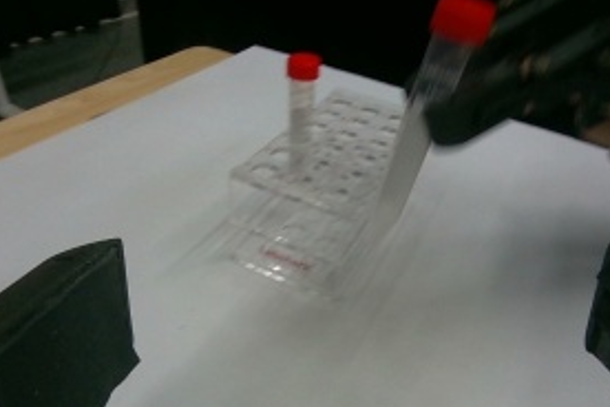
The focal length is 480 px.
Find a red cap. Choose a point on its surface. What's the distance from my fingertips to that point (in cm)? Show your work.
Where the fingertips would meet: at (354, 273), depth ≈ 11.4 cm
Red cap: at (465, 12), depth ≈ 17.1 cm
Ahead = object depth - fingertip depth = 17.1 - 11.4 = 5.7 cm
Right of the fingertips ≈ 4.5 cm
Down from the fingertips ≈ -9.0 cm
Distance = sqrt(ahead^2 + right^2 + down^2) = sqrt(5.7^2 + 4.5^2 + (-9.0)^2) = 11.6 cm
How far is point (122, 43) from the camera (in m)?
2.262
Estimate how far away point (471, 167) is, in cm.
46.7
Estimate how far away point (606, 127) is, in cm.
22.8
